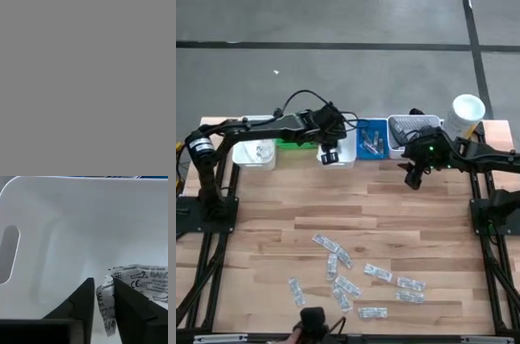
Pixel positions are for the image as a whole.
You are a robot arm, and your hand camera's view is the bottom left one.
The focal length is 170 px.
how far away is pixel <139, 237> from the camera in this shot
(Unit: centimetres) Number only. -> 17.1
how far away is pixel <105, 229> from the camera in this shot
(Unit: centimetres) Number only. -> 18.5
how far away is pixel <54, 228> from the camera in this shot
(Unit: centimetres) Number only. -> 20.5
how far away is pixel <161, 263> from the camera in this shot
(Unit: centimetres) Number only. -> 16.2
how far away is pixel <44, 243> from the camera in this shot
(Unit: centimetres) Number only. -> 20.3
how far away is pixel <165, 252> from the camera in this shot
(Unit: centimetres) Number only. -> 16.1
